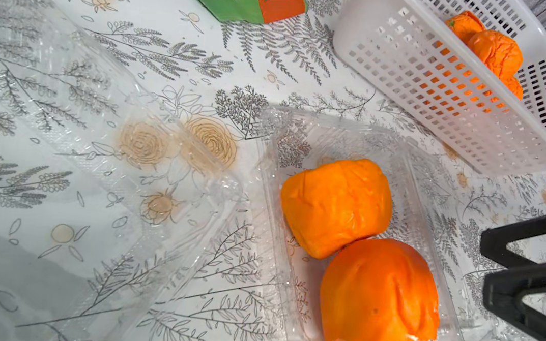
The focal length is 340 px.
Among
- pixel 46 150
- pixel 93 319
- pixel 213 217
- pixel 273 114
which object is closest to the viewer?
pixel 93 319

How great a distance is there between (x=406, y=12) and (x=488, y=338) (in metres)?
0.299

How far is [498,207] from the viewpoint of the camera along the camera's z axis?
0.426 meters

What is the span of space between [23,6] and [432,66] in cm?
30.5

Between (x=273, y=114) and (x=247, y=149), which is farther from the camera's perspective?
(x=273, y=114)

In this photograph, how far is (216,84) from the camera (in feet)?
0.877

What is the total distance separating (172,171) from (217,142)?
1.55 inches

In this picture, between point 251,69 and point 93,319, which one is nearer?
point 93,319

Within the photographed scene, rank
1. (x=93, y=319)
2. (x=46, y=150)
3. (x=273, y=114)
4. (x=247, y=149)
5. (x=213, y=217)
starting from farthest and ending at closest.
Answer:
(x=273, y=114)
(x=247, y=149)
(x=213, y=217)
(x=46, y=150)
(x=93, y=319)

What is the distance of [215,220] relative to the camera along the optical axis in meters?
0.224

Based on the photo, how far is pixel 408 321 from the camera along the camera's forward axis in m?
0.180

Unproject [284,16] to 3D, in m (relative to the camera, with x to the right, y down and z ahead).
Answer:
(0.013, -0.138, 0.337)

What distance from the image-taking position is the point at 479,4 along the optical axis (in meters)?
0.463

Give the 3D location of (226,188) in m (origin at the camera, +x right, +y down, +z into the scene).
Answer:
(-0.030, 0.012, 0.237)

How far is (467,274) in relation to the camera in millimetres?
337

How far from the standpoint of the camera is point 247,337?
0.668 feet

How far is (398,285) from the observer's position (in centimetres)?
18.6

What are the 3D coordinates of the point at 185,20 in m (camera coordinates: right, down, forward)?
(-0.065, -0.107, 0.276)

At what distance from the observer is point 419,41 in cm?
29.0

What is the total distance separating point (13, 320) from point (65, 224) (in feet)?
0.144

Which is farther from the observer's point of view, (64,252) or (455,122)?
(455,122)

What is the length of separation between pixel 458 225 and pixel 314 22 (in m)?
0.261

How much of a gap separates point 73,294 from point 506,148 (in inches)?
16.35
